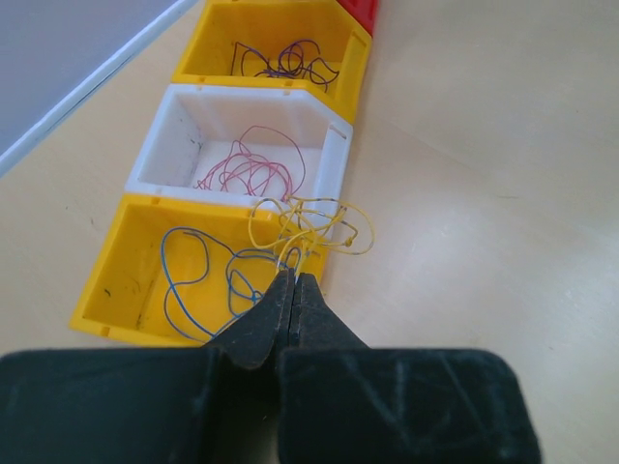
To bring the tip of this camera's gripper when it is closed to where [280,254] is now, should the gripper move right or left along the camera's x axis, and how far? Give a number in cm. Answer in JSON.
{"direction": "left", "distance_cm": 2.2}

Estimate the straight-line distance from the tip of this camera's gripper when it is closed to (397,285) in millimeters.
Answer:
205

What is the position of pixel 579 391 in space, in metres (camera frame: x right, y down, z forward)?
(0.203, 0.116, 0.284)

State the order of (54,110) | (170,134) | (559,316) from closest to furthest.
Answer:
(559,316), (170,134), (54,110)

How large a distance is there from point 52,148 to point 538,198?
553mm

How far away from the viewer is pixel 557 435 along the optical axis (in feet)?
0.90

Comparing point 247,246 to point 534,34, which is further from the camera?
point 534,34

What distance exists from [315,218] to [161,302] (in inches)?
6.76

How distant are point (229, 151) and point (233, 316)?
182mm

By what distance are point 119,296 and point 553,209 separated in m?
0.39

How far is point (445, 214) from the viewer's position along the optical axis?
0.35 m

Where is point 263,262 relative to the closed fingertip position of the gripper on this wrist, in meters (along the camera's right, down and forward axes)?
(-0.040, 0.007, 0.210)

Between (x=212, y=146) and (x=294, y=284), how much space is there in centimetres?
33.4

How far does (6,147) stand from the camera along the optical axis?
487 mm

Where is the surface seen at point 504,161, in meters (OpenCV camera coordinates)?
(0.185, -0.073, 0.362)

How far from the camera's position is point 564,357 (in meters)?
0.29

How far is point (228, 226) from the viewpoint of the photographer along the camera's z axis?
320mm

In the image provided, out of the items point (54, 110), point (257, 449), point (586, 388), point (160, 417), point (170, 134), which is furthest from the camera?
point (54, 110)

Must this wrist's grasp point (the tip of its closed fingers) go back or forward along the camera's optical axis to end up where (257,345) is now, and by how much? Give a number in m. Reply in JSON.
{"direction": "back", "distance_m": 0.071}

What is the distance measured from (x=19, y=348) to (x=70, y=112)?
0.30 m

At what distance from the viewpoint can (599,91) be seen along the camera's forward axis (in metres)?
0.37

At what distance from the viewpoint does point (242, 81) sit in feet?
1.15

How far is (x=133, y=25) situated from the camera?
1.707 ft

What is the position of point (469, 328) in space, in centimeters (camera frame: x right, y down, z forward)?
(13.1, 7.5, 31.3)

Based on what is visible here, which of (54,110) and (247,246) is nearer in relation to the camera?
(247,246)

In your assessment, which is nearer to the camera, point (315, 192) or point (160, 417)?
point (160, 417)

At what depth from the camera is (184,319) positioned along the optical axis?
1.155 ft
